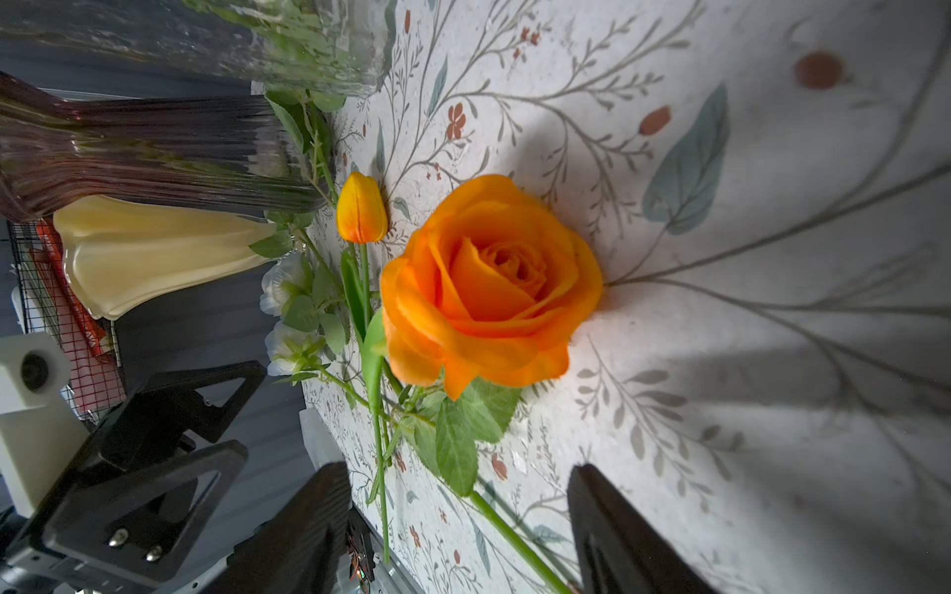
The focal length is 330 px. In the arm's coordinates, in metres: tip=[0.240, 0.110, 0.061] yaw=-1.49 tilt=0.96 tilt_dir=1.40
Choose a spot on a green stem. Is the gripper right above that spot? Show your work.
Green stem: pixel (520, 545)
Going straight down, the gripper lands at: (583, 410)
Error right in the image: about -0.024 m
Error up in the image: about -0.083 m
Image right, in the arm's axes = (cos(yaw), sin(yaw)) = (cos(-1.49), sin(-1.49)) = (0.081, -0.997)
Image up, in the arm's axes = (-sin(yaw), cos(yaw)) = (0.997, 0.081)
Move = error right * image right + error up * image up = -0.024 * (0.081, -0.997) + (-0.083) * (0.997, 0.081) = (-0.085, 0.017) m
Target = tip + move = (0.240, 0.110) + (-0.085, 0.017) = (0.155, 0.127) m
Distance to move = sqrt((-0.085)^2 + 0.017^2) = 0.087 m
Lined up (within 0.02 m)? 0.087 >= 0.02, so no
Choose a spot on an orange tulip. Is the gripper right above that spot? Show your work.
Orange tulip: pixel (361, 221)
Going straight down, the gripper lands at: (583, 410)
Error right in the image: about -0.158 m
Error up in the image: about 0.058 m
Image right, in the arm's axes = (cos(yaw), sin(yaw)) = (cos(-1.49), sin(-1.49)) = (0.081, -0.997)
Image up, in the arm's axes = (-sin(yaw), cos(yaw)) = (0.997, 0.081)
Move = error right * image right + error up * image up = -0.158 * (0.081, -0.997) + 0.058 * (0.997, 0.081) = (0.045, 0.162) m
Target = tip + move = (0.240, 0.110) + (0.045, 0.162) = (0.285, 0.272) m
Distance to move = sqrt(0.045^2 + 0.162^2) = 0.168 m
Lined up (within 0.02 m)? 0.168 >= 0.02, so no
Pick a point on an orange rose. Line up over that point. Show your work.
Orange rose: pixel (490, 289)
Going straight down, the gripper lands at: (583, 410)
Error right in the image: about -0.007 m
Error up in the image: about 0.049 m
Image right, in the arm's axes = (cos(yaw), sin(yaw)) = (cos(-1.49), sin(-1.49)) = (0.081, -0.997)
Image up, in the arm's axes = (-sin(yaw), cos(yaw)) = (0.997, 0.081)
Move = error right * image right + error up * image up = -0.007 * (0.081, -0.997) + 0.049 * (0.997, 0.081) = (0.048, 0.011) m
Target = tip + move = (0.240, 0.110) + (0.048, 0.011) = (0.288, 0.121) m
Distance to move = sqrt(0.048^2 + 0.011^2) = 0.049 m
Already lined up (within 0.02 m)? 0.049 >= 0.02, so no
